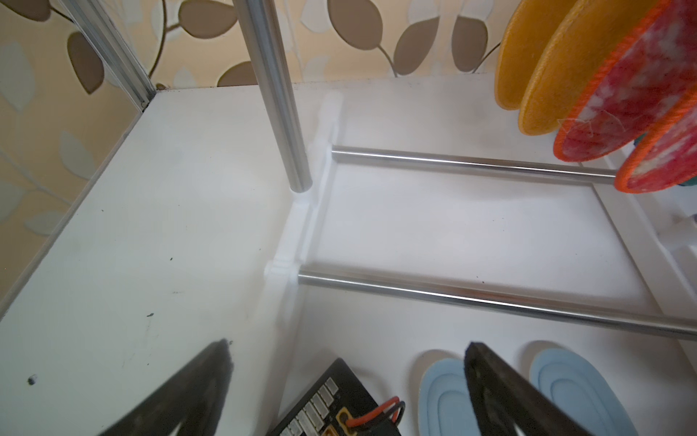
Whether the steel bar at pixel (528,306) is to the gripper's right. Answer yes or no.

Yes.

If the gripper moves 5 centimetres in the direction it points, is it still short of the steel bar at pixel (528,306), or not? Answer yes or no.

Yes.

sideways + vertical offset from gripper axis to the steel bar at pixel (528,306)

Right 15.5 centimetres, down 7.0 centimetres.

